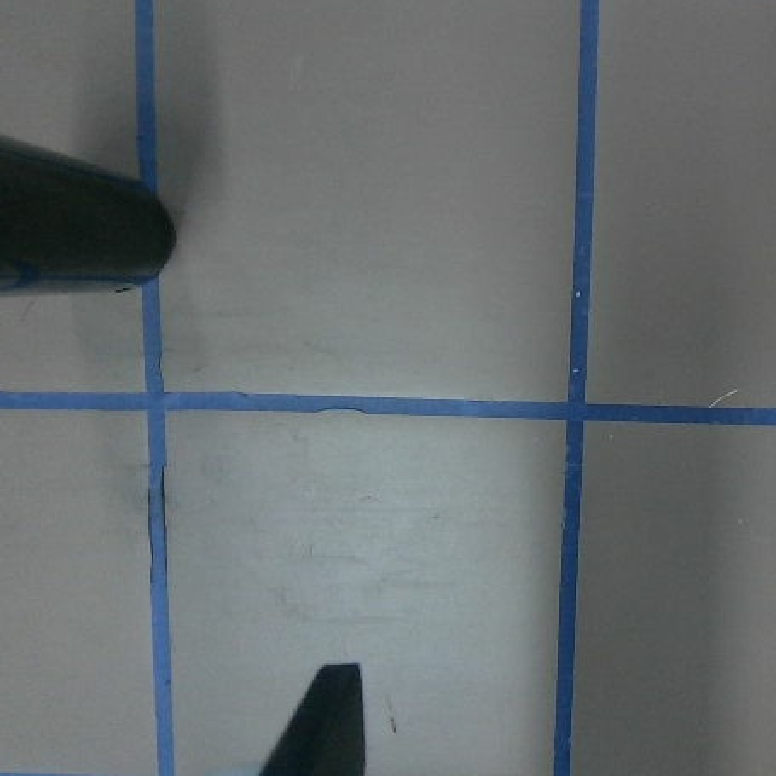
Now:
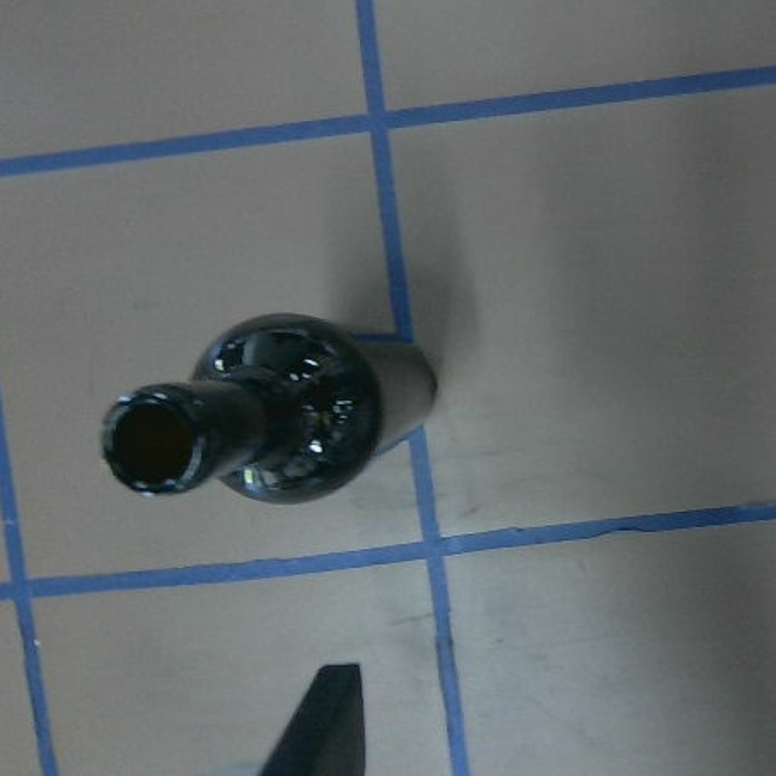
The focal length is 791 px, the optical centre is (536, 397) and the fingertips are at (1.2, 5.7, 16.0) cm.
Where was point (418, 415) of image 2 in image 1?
[152, 261]
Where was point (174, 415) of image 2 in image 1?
out of view
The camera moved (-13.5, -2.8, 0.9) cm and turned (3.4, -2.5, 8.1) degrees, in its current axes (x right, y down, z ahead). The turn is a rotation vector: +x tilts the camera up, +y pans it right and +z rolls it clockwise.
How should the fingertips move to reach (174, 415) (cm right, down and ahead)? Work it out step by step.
Match in image 1: out of view, so can't triangulate
Depth by eye ~ 19.8 cm
Right of the camera = (x - centre x) * depth / focal length = (174 - 536) * 19.8 / 791 = -9.1 cm
Down from the camera = (y - centre y) * depth / focal length = (415 - 397) * 19.8 / 791 = 0.5 cm
From the fingertips = (right, down, depth) - fingertips = (-9.1, 0.5, 19.8) - (1.2, 5.7, 16.0) = (-10.3, -5.2, 3.8) cm
Between the fingers? no
